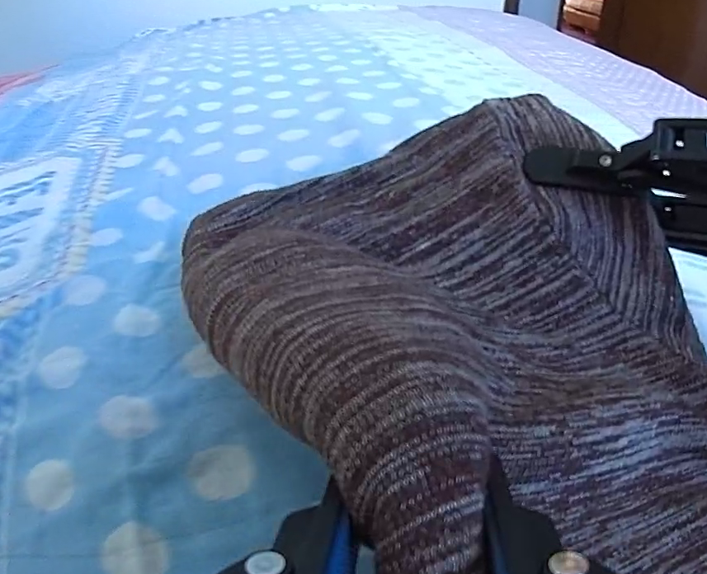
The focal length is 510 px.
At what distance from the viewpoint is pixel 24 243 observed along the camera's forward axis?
1.214 feet

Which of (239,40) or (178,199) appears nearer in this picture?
(178,199)

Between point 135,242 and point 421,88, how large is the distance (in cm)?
41.3

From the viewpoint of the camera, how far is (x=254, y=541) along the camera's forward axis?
181mm

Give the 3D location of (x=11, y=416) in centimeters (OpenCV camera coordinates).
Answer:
(-19.5, 6.5, 23.0)

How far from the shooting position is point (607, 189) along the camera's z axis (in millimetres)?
169

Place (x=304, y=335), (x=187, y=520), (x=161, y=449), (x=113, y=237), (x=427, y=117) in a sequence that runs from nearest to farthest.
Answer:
(x=304, y=335), (x=187, y=520), (x=161, y=449), (x=113, y=237), (x=427, y=117)

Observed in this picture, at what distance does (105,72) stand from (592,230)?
95.3cm

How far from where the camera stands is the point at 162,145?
499 millimetres

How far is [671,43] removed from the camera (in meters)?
2.041

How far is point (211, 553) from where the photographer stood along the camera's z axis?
177 mm

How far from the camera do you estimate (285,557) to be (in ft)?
0.246

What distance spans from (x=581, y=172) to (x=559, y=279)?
0.141ft

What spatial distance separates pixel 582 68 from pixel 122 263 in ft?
2.635

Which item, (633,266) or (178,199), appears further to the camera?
(178,199)

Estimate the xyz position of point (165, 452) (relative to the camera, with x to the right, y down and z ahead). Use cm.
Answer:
(-8.9, 7.4, 21.4)

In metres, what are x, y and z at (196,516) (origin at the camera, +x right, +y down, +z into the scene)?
(-0.069, 0.094, 0.190)

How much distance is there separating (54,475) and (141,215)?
238mm

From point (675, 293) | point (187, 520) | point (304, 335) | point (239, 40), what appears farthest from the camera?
point (239, 40)

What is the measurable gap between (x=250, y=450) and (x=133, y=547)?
0.229 feet

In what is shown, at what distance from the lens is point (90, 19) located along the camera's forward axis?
1783mm

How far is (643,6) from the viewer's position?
214.8 cm

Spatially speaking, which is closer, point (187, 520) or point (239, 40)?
point (187, 520)
